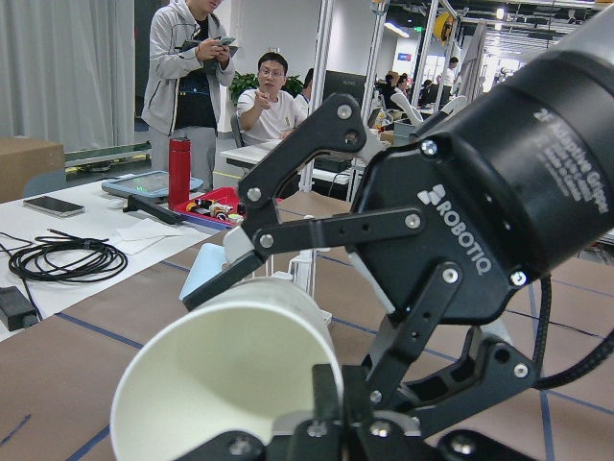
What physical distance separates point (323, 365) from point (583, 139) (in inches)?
4.59

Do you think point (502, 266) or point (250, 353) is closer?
point (502, 266)

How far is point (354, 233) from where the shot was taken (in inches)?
6.69

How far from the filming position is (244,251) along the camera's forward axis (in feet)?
0.592

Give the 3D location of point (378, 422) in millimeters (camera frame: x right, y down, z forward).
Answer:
(18, 49, 115)

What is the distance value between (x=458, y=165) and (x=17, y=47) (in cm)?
416.6

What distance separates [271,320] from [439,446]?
0.120 metres

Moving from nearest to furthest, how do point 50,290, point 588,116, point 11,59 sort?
point 588,116
point 50,290
point 11,59

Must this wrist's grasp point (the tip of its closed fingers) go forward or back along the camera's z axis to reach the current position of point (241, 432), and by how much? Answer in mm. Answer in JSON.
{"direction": "back", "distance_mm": 51}

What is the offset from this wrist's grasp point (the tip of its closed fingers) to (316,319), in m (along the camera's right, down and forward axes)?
(-0.010, -0.023, 0.018)

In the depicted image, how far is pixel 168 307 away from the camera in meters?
0.743

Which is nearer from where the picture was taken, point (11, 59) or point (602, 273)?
point (602, 273)

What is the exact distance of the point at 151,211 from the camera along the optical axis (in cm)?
130.1

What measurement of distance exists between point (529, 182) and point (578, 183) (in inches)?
0.66

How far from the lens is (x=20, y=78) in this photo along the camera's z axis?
3447mm

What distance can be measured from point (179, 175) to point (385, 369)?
1.266 metres

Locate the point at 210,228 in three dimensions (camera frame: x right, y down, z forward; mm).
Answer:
(-281, -12, 1267)

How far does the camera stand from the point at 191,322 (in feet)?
0.649

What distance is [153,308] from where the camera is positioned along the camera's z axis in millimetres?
737

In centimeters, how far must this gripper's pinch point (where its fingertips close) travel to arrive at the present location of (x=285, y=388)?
5.9

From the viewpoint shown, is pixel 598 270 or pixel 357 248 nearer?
pixel 357 248

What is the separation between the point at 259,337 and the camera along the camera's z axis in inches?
8.56

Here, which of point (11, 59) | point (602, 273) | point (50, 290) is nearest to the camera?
point (50, 290)

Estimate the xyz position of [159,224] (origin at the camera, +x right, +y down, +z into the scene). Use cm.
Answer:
(-42.5, -2.3, 126.3)

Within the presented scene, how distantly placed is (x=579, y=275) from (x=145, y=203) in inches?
47.30

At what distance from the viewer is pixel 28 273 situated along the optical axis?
2.999 feet

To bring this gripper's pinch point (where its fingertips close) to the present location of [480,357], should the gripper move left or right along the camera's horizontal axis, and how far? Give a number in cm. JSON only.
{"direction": "right", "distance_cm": 5.8}
